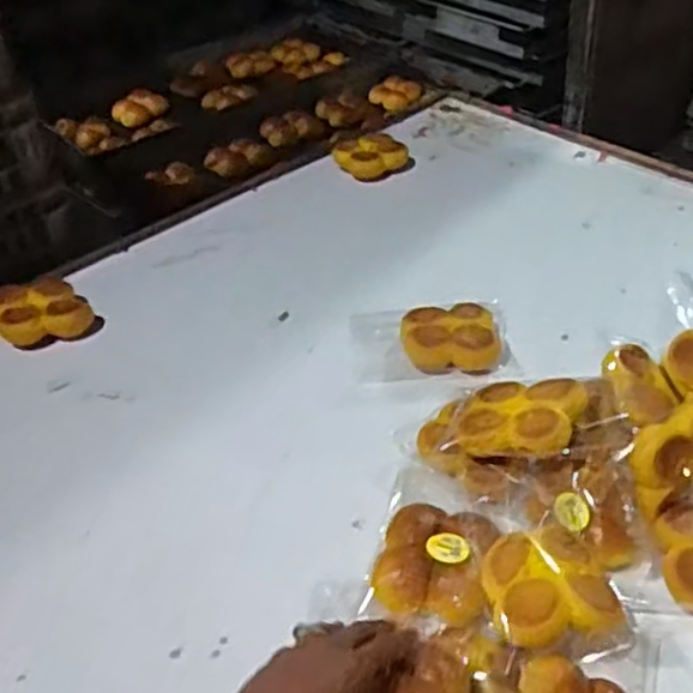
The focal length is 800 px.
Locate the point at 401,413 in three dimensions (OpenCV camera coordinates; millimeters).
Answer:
(65, 76, 911)

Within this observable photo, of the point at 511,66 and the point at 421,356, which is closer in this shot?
the point at 421,356

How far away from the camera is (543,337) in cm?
99.0

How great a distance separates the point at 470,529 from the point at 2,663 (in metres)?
0.434

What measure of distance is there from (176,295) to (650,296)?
63.2 cm

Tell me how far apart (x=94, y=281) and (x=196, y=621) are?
0.565 m

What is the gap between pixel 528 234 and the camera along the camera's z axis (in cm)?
117.2

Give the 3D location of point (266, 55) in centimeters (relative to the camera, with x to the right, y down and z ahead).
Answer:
(-18.9, -71.9, 201.3)

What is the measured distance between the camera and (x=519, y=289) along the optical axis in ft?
3.534

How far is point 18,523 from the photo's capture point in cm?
86.1

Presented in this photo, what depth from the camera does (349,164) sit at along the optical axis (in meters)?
1.332

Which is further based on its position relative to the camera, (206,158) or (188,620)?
(206,158)

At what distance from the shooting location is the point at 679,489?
72.8 centimetres

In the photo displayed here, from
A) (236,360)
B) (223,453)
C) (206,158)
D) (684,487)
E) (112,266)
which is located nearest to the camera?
(684,487)

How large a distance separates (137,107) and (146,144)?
12.45 inches

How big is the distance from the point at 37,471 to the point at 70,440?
46 millimetres

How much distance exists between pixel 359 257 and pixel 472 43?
0.854 metres

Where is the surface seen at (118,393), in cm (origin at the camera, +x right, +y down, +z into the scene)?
(-26.7, 5.6, 98.9)

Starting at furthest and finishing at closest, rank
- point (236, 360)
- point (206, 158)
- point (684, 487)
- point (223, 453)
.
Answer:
1. point (206, 158)
2. point (236, 360)
3. point (223, 453)
4. point (684, 487)

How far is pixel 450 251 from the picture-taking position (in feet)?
3.823

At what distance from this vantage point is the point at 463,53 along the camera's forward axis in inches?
72.10

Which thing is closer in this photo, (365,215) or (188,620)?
(188,620)

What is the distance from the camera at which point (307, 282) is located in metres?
1.126
